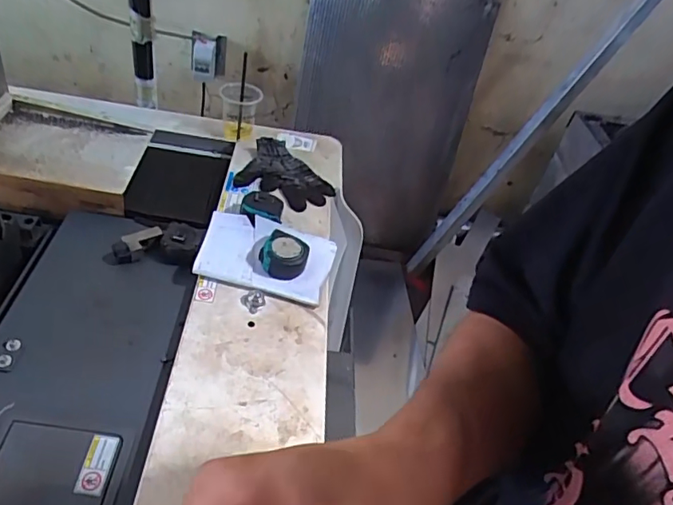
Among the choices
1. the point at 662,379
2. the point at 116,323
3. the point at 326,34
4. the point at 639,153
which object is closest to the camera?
the point at 662,379

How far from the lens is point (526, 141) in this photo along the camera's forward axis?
190.9 cm

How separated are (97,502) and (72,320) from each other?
0.921 feet

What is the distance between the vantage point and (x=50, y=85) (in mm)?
2313

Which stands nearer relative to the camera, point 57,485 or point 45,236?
point 57,485

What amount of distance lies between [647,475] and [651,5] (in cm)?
186.1

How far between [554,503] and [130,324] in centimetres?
66.1

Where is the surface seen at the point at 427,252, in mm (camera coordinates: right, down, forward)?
(361, -1, 2194)

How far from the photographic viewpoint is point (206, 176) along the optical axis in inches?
45.34

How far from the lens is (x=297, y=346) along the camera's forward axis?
78.0 centimetres

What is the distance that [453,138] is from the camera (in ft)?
7.07

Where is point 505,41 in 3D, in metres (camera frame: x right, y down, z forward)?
(0.625, -0.788, 2.060)

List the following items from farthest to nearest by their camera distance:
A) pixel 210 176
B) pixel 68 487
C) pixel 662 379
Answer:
pixel 210 176 > pixel 68 487 > pixel 662 379

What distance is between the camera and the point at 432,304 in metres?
2.23

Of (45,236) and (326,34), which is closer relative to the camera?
(45,236)

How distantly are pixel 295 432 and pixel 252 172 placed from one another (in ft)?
1.83

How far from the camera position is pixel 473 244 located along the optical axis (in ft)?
7.77

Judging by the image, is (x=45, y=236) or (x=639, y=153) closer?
(x=639, y=153)

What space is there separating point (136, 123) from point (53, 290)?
0.43 meters

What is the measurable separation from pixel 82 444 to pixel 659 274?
2.034 ft

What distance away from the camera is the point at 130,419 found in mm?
662

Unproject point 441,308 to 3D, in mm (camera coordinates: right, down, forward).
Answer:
(429, 230, 2253)

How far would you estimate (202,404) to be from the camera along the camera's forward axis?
670mm
